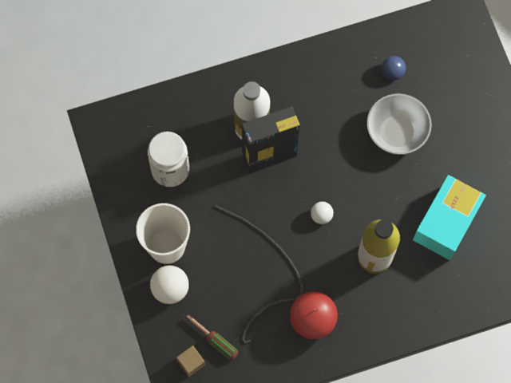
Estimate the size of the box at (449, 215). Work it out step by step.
True size ≈ 12.8 cm
Endpoints: (431, 249), (466, 185)
Apparent size = √((466 − 431)² + (249 − 185)²) = 73 px
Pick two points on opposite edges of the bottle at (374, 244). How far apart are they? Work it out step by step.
True size ≈ 5.9 cm
Endpoints: (362, 240), (395, 251)
Apparent size = √((395 − 362)² + (251 − 240)²) = 35 px
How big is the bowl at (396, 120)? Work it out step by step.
True size ≈ 11.3 cm
Endpoints: (377, 101), (421, 145)
Apparent size = √((421 − 377)² + (145 − 101)²) = 62 px
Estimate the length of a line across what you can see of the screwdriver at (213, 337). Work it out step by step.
True size ≈ 11.0 cm
Endpoints: (188, 316), (235, 356)
Apparent size = √((235 − 188)² + (356 − 316)²) = 62 px
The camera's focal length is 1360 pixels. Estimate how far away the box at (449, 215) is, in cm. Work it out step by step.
Depth = focal length × true size / apparent size = 1360 × 12.8 / 73 = 238.5 cm
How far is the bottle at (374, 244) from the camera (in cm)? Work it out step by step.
Depth = focal length × true size / apparent size = 1360 × 5.9 / 35 = 229.3 cm
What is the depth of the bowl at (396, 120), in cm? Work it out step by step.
Depth = focal length × true size / apparent size = 1360 × 11.3 / 62 = 247.9 cm
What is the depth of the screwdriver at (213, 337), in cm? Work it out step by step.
Depth = focal length × true size / apparent size = 1360 × 11.0 / 62 = 241.3 cm
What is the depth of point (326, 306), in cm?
233.4
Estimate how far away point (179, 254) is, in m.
2.374
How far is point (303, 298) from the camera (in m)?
2.345
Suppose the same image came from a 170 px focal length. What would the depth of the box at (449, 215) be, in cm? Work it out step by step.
Depth = focal length × true size / apparent size = 170 × 12.8 / 73 = 29.8 cm
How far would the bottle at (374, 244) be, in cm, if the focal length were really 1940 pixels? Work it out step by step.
Depth = focal length × true size / apparent size = 1940 × 5.9 / 35 = 327.0 cm
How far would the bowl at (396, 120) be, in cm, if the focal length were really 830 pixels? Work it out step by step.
Depth = focal length × true size / apparent size = 830 × 11.3 / 62 = 151.3 cm
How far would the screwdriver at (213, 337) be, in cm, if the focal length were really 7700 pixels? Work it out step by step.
Depth = focal length × true size / apparent size = 7700 × 11.0 / 62 = 1366.1 cm
